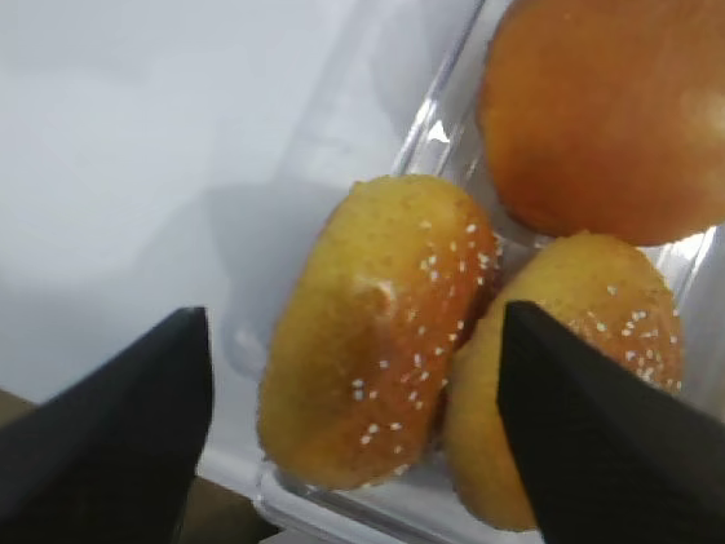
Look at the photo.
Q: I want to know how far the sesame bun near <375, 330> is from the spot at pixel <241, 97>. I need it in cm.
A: The distance is about 11.4 centimetres.
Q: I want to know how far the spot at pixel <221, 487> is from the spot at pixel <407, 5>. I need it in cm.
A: The distance is about 18.4 centimetres.
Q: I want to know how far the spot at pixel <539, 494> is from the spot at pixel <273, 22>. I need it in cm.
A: The distance is about 18.1 centimetres.
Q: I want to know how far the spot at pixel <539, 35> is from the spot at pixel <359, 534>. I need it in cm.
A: The distance is about 17.5 centimetres.
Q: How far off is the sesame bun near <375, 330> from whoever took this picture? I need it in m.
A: About 0.153 metres.
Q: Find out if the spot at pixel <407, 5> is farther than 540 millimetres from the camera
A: No
